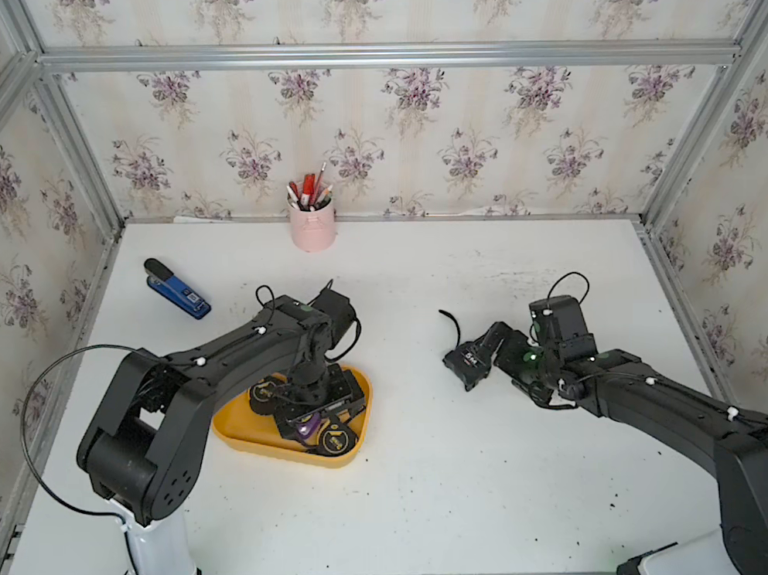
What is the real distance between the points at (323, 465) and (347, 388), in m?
0.151
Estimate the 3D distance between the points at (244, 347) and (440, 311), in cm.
55.9
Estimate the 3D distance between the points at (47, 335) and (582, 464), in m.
0.947
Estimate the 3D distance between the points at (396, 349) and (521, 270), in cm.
31.7
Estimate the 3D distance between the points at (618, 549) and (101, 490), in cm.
70.4
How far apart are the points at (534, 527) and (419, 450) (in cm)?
20.0
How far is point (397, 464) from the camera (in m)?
0.887
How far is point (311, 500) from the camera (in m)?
0.869
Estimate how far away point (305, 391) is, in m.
0.768
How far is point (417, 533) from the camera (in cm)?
82.8
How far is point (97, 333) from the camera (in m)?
1.056
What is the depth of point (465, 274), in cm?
113.8
